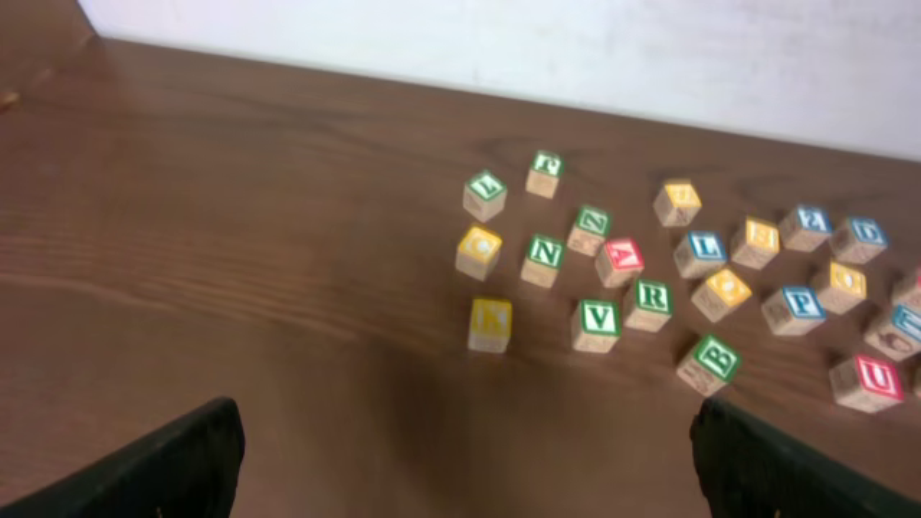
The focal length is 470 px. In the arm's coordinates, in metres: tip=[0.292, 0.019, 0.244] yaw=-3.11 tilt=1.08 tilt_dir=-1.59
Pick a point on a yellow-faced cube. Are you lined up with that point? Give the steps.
Yellow-faced cube: at (481, 243)
Going straight down, the gripper lands: below the picture
Gap right in the picture ~ 0.036 m
Gap up in the picture ~ 0.219 m
Picture right, in the arm's axes = (cos(yaw), sin(yaw)) = (cos(-3.11), sin(-3.11)) = (-1.000, -0.032)
Picture up, in the arm's axes = (-sin(yaw), cos(yaw)) = (0.032, -1.000)
Move = gap right * picture right + gap up * picture up = 0.036 * (-1.000, -0.032) + 0.219 * (0.032, -1.000) = (-0.029, -0.220) m
Goal = tip + move = (0.292, 0.019) + (-0.029, -0.220) = (0.263, -0.201) m
Distance to move = sqrt((-0.029)**2 + (-0.220)**2) = 0.222 m
Lined up (within 0.02 m)? 0.222 >= 0.02, so no
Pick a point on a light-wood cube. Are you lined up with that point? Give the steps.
Light-wood cube: at (865, 376)
Going straight down, the gripper lands: below the picture
Gap right in the picture ~ 0.334 m
Gap up in the picture ~ 0.110 m
Picture right, in the arm's axes = (cos(yaw), sin(yaw)) = (cos(-3.11), sin(-3.11)) = (-1.000, -0.032)
Picture up, in the arm's axes = (-sin(yaw), cos(yaw)) = (0.032, -1.000)
Move = gap right * picture right + gap up * picture up = 0.334 * (-1.000, -0.032) + 0.110 * (0.032, -1.000) = (-0.330, -0.121) m
Goal = tip + move = (0.292, 0.019) + (-0.330, -0.121) = (-0.038, -0.102) m
Distance to move = sqrt((-0.330)**2 + (-0.121)**2) = 0.351 m
Lined up (within 0.02 m)? 0.351 >= 0.02, so no
